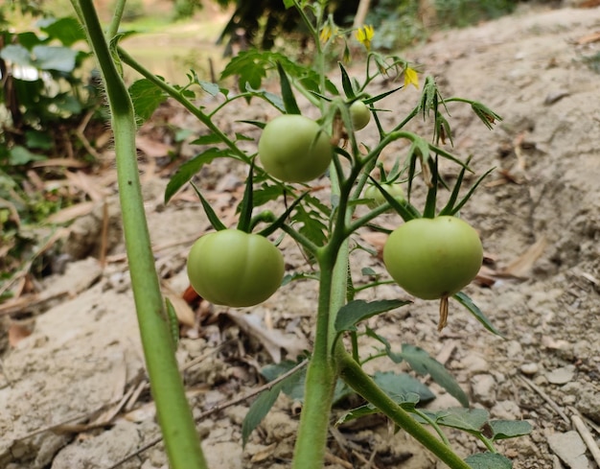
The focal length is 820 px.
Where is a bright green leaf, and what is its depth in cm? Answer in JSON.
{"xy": [362, 312], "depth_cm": 41.0}
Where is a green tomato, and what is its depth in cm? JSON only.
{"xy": [235, 268], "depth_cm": 41.2}
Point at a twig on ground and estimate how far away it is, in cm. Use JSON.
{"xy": [546, 399], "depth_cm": 60.1}
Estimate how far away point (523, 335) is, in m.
0.671
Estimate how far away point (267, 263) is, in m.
0.417
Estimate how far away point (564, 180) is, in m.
0.795
